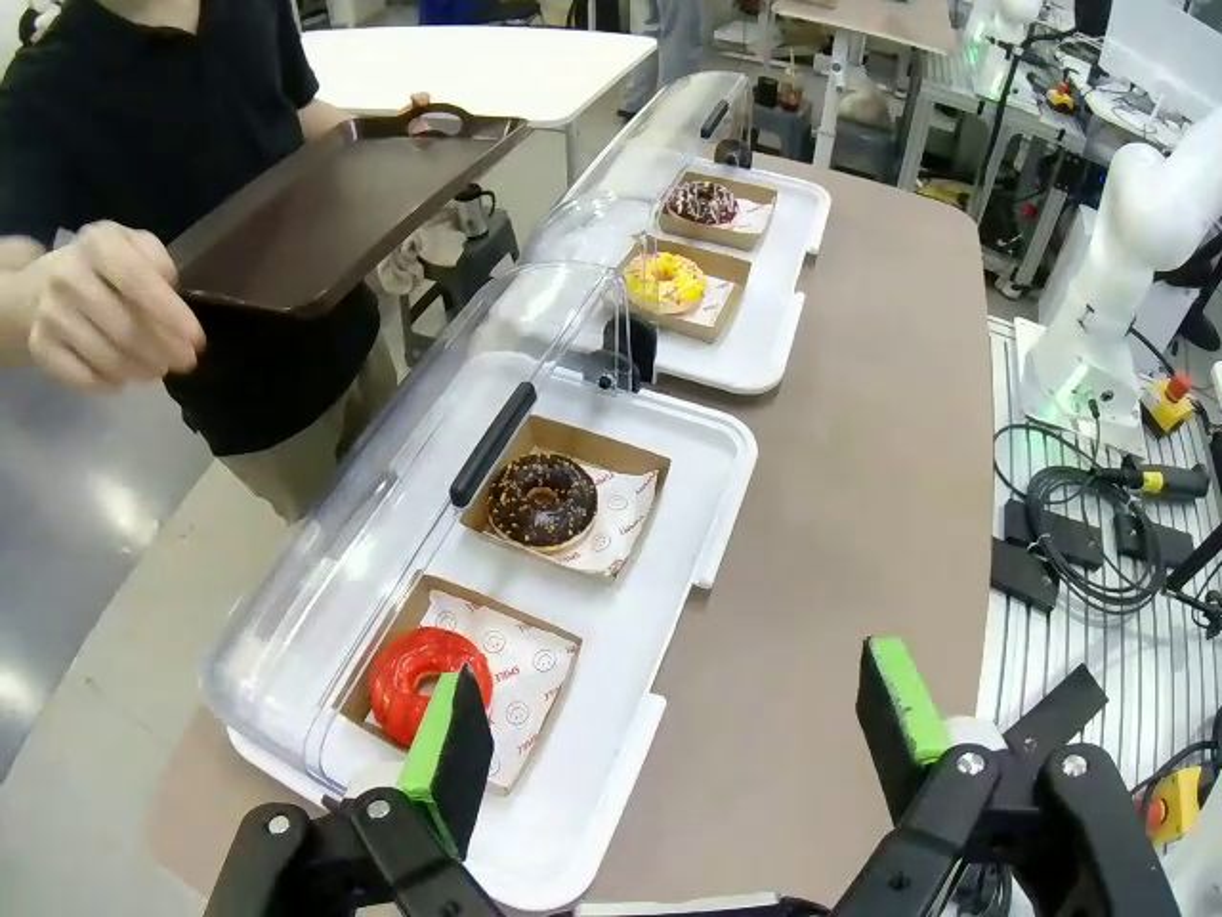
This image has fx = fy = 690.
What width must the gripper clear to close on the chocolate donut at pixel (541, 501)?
About 9cm.
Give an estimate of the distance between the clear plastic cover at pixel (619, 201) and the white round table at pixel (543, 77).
About 86cm.
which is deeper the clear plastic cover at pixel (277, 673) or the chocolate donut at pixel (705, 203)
The chocolate donut.
